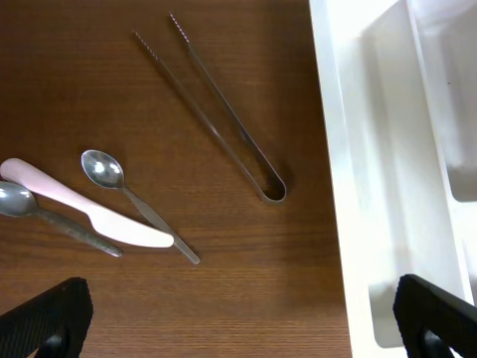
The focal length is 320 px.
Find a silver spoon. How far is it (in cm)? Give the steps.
Location: (101, 167)
Edge pixels: (84, 151), (196, 263)
Span in the image = sqrt((196 - 84)**2 + (263 - 151)**2) = 158 px
Real span ~ 13.9 cm
Depth = focal length * real span / span in the image = 320 * 13.9 / 158 = 28.2 cm
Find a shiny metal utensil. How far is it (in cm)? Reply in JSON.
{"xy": [274, 194], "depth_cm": 30.0}
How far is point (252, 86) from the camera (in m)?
0.324
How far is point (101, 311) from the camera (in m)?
0.273
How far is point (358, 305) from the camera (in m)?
0.234
